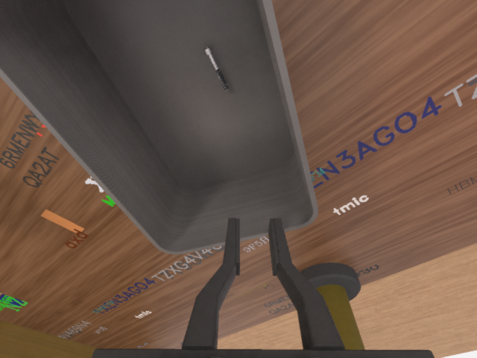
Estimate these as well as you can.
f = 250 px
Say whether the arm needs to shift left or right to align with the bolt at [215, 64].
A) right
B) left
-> B) left
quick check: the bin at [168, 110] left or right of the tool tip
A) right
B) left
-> B) left
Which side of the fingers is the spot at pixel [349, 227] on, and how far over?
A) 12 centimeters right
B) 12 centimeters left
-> A) 12 centimeters right
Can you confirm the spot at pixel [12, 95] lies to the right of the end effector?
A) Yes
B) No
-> B) No
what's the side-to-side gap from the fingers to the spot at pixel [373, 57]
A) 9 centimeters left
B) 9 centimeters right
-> B) 9 centimeters right
